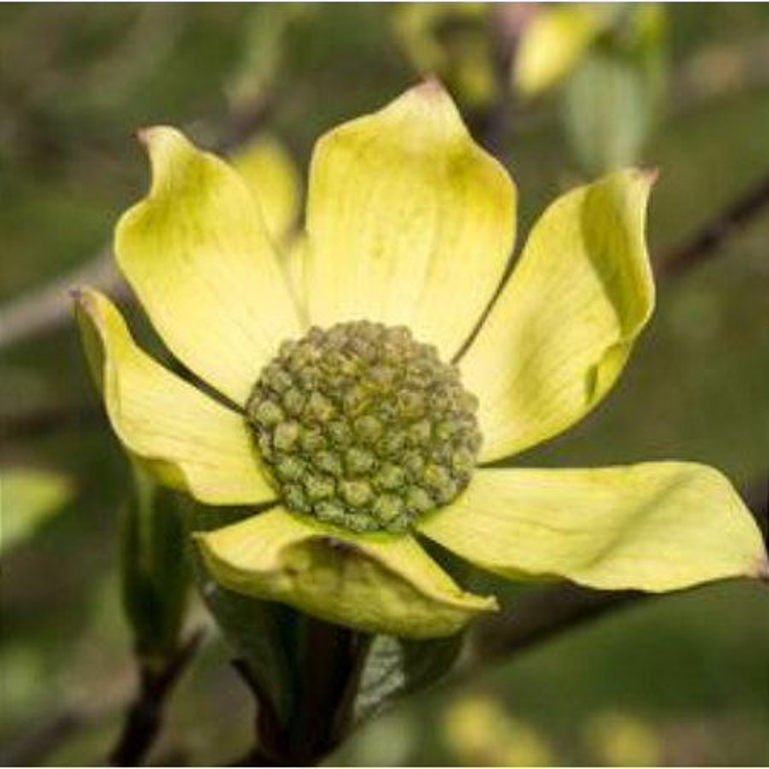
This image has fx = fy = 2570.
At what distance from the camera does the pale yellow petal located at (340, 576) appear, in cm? Close to 20.5 centimetres.
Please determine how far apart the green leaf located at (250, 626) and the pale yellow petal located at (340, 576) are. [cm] Approximately 2.6 centimetres.
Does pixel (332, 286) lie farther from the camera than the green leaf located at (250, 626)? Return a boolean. True
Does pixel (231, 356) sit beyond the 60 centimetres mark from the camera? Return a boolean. False
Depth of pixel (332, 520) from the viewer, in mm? Maybe 242 millimetres.
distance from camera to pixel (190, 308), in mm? Maybe 257 millimetres.
